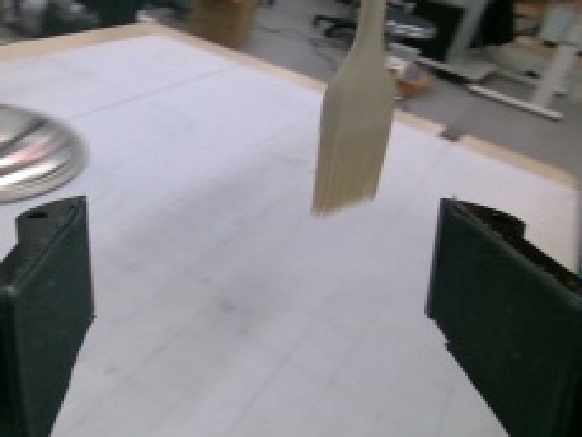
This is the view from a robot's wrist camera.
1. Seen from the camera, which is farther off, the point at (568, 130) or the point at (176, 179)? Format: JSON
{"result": "point at (568, 130)"}
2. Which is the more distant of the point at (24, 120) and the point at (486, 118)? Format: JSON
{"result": "point at (486, 118)"}
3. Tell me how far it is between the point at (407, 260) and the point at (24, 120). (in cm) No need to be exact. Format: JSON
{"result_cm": 29}
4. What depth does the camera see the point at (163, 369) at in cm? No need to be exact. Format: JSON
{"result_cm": 24}
